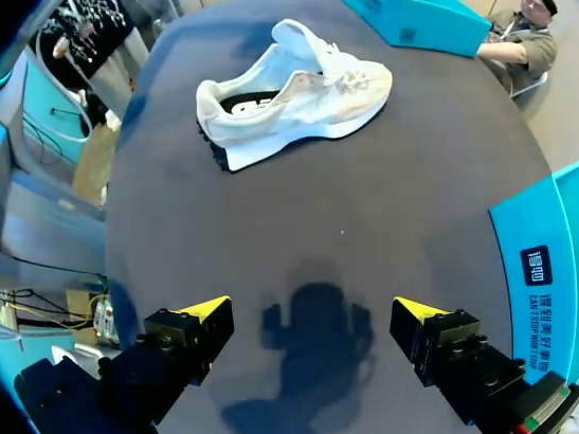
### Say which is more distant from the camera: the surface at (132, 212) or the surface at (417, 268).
the surface at (132, 212)

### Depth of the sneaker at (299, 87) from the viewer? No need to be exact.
~21 cm

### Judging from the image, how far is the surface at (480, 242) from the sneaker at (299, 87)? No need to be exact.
~32 cm

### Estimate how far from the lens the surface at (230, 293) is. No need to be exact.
~26 cm

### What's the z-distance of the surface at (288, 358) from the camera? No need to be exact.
~23 cm

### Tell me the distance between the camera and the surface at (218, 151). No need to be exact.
~32 cm

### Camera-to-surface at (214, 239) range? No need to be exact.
~28 cm

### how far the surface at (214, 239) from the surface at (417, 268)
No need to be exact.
~26 cm

